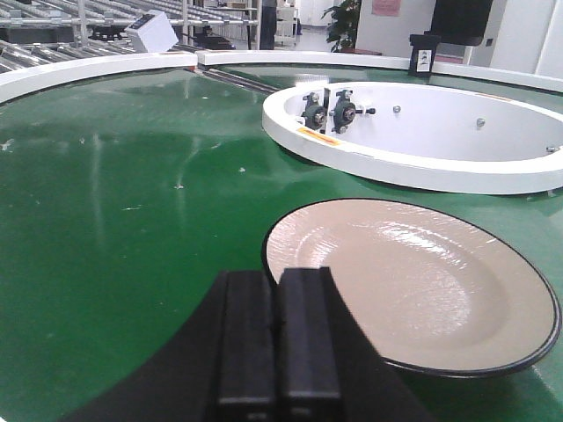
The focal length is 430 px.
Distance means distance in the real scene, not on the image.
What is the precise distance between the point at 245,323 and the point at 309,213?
1.032ft

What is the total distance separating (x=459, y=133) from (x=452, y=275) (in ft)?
2.584

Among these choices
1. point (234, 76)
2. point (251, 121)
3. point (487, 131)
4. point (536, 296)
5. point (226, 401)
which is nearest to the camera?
point (226, 401)

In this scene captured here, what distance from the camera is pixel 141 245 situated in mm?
415

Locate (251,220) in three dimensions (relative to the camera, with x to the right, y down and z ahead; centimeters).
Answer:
(-2.1, 3.0, 47.4)

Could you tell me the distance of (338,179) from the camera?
58.8 centimetres

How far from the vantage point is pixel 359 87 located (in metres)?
1.050

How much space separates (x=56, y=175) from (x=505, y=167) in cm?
57.9

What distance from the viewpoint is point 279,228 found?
1.221 ft

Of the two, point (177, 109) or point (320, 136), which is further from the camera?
point (177, 109)

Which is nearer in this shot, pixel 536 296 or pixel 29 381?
pixel 29 381

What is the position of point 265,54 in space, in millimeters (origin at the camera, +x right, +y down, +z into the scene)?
(-18, -470, 1477)

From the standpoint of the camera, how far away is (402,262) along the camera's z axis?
0.379 m

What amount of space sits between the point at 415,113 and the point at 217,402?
110.6cm

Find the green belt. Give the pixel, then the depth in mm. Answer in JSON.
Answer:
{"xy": [132, 193], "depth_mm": 512}

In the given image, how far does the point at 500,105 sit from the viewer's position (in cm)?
98.5

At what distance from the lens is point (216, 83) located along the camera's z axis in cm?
111.3

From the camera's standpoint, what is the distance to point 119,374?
280 millimetres
